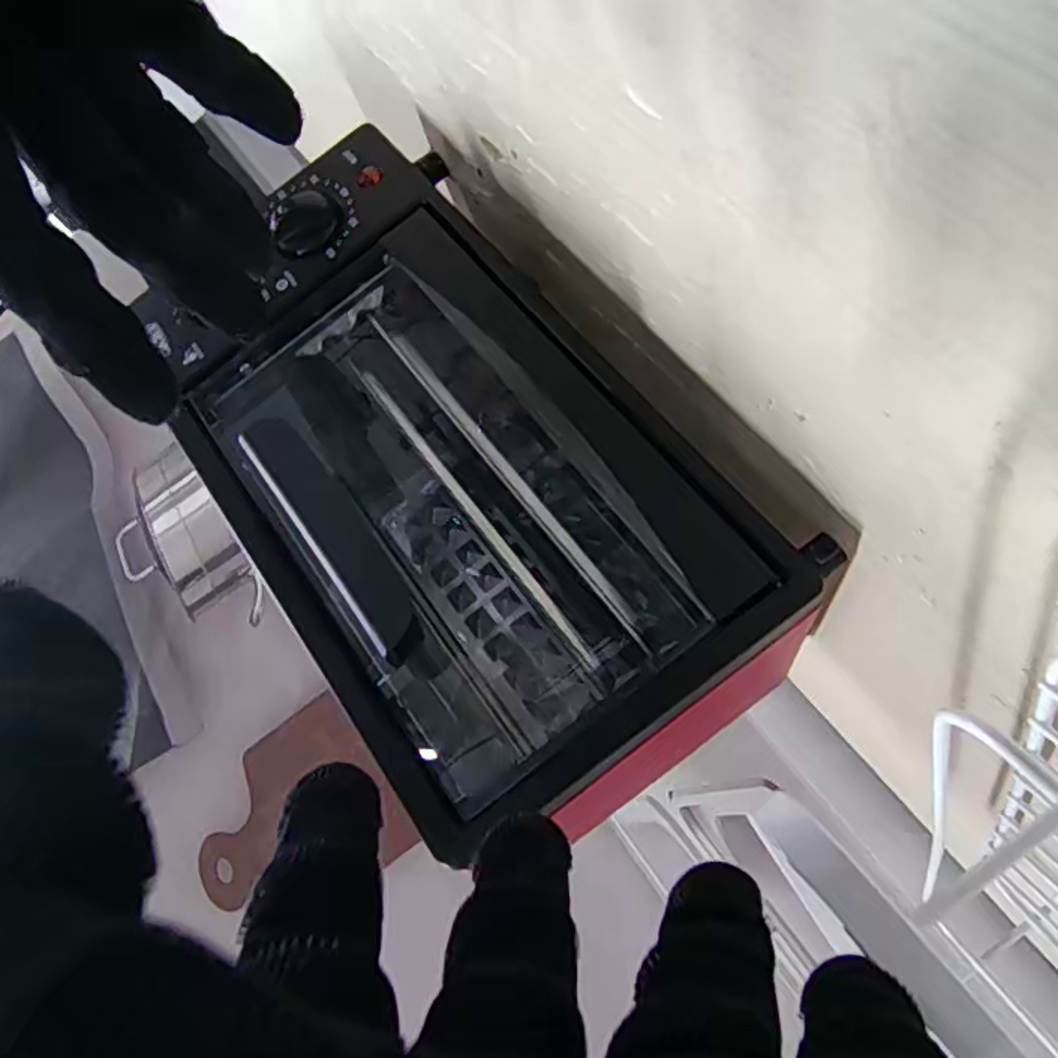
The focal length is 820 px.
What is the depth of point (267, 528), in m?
0.357
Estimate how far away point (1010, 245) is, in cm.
16.3
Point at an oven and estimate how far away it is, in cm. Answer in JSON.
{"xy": [541, 589], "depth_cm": 32.5}
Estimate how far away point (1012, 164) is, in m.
0.149
